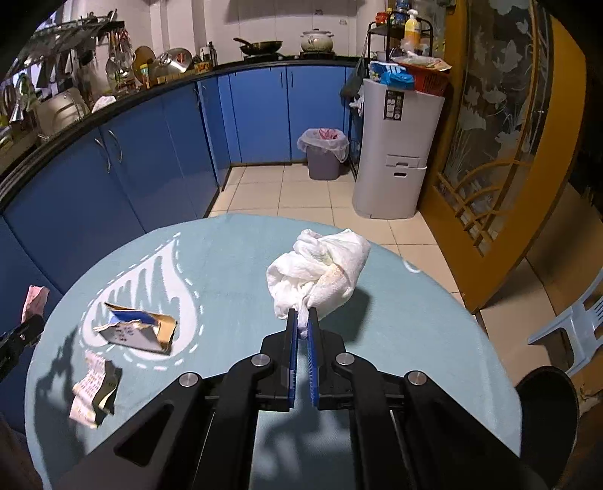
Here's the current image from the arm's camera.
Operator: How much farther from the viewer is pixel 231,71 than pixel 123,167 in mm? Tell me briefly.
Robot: Approximately 561mm.
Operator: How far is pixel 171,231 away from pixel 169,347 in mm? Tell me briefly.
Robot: Roughly 153mm.
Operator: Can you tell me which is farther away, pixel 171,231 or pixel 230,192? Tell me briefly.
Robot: Pixel 230,192 is the more distant one.
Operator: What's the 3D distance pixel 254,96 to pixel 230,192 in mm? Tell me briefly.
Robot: Around 672mm.
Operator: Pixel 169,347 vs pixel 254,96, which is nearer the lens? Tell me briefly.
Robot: Closer: pixel 169,347
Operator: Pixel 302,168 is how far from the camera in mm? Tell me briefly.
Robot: Looks like 1591mm.
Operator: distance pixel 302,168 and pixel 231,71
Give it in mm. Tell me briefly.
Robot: It comes to 878mm.
